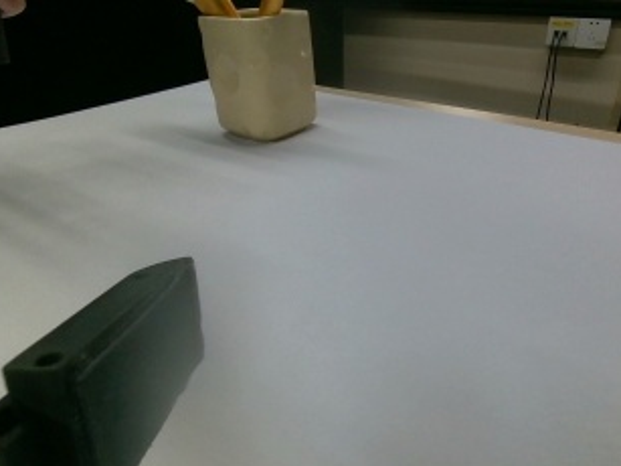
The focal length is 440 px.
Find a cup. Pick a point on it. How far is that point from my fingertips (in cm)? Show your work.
Where the fingertips would meet: pixel (407, 267), depth ≈ 11.2 cm
Cup: pixel (255, 45), depth ≈ 37.1 cm
Forward = object depth - fingertip depth = 37.1 - 11.2 = 25.9 cm
Right of the fingertips ≈ -10.8 cm
Down from the fingertips ≈ -17.3 cm
Total distance = √(forward² + right² + down²) = √(25.9² + (-10.8)² + (-17.3)²) = 33.0 cm
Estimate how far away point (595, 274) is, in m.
0.231
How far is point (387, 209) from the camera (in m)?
0.299
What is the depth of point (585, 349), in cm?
18.7
